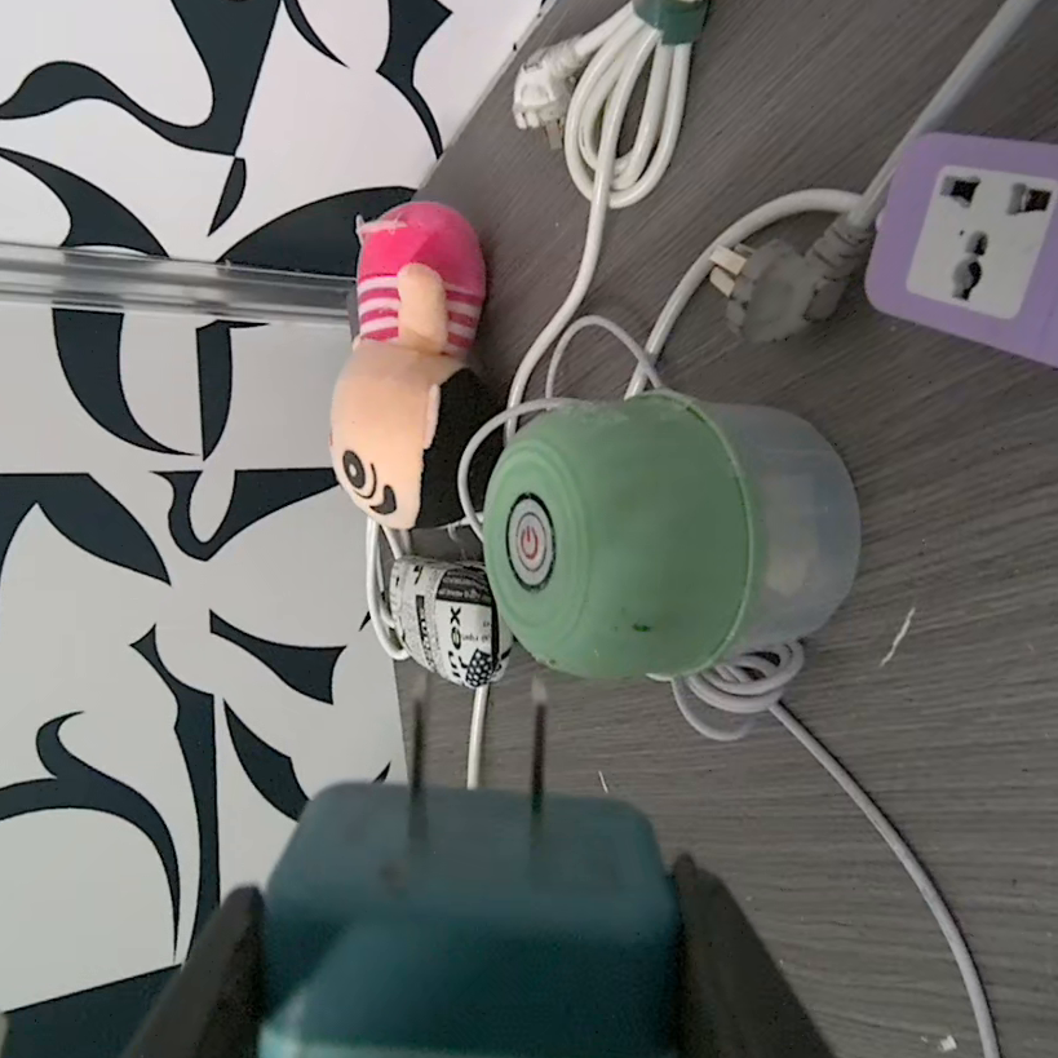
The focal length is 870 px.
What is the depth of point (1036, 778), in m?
0.252
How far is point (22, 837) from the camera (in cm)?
57.4
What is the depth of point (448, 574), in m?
0.489
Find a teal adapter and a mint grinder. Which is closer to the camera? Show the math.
Teal adapter: pixel (473, 1034), depth ≈ 7.6 cm
Mint grinder: pixel (650, 552), depth ≈ 24.9 cm
Compare the depths: 7.6 < 24.9
Closer to the camera: teal adapter
